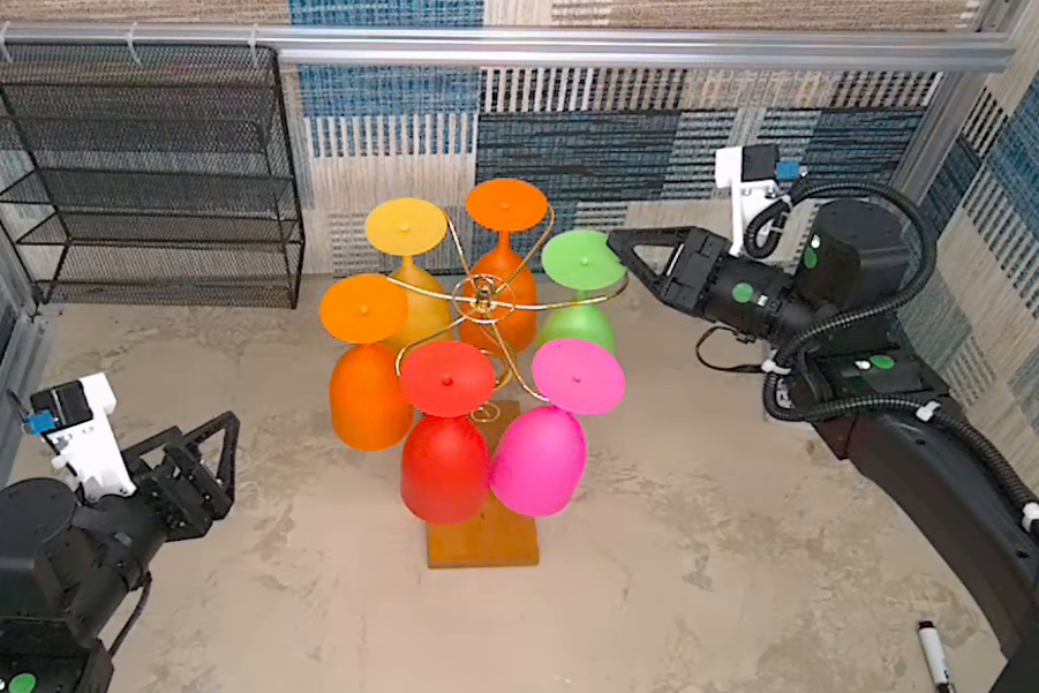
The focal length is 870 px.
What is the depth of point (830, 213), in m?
0.63
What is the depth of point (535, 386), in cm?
69.6
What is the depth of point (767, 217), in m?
0.70
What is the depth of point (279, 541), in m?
0.99
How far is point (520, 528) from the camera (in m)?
0.96
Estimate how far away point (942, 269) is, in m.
1.10
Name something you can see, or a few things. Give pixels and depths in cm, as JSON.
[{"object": "pink plastic wine glass", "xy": [537, 473], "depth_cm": 78.4}, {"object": "red plastic wine glass", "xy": [445, 467], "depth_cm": 75.8}, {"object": "gold wire glass rack", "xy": [486, 540], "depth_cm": 96.1}, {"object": "yellow plastic wine glass", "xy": [407, 227], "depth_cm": 80.6}, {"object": "black mesh shelf unit", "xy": [115, 174], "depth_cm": 112.6}]
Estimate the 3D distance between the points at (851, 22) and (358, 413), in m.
0.72
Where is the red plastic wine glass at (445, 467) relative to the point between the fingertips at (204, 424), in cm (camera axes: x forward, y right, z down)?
3.2, 20.1, 3.9
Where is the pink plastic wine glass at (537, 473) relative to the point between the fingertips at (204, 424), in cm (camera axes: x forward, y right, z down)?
5.8, 28.5, 4.7
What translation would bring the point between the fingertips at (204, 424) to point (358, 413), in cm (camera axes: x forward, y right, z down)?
7.8, 12.2, -0.5
